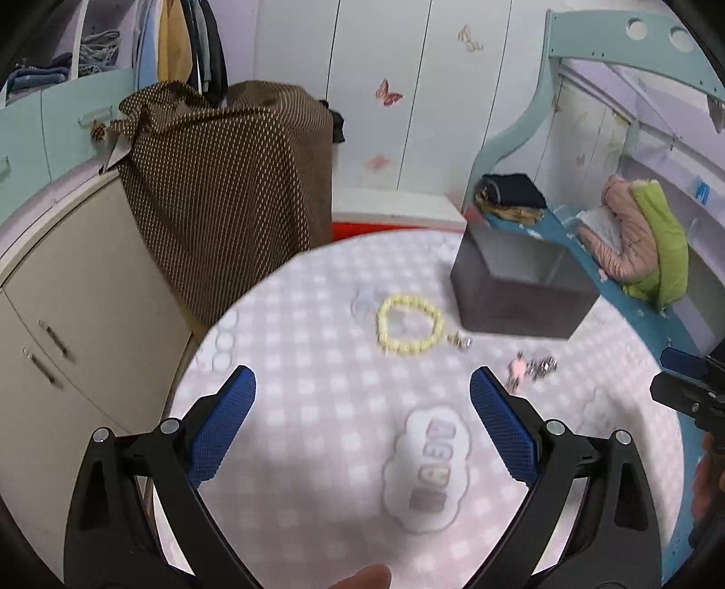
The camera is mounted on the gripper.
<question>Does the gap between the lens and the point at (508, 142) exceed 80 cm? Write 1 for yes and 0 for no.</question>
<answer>1</answer>
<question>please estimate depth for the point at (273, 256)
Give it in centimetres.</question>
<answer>About 62.5 cm.</answer>
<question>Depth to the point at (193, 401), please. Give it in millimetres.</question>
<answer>The point at (193, 401) sits about 166 mm away.</answer>
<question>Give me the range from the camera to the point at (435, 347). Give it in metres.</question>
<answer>About 0.231 m.</answer>
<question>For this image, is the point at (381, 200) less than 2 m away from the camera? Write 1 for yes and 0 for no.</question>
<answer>1</answer>
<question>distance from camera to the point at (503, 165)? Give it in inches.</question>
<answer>Around 48.3 in.</answer>
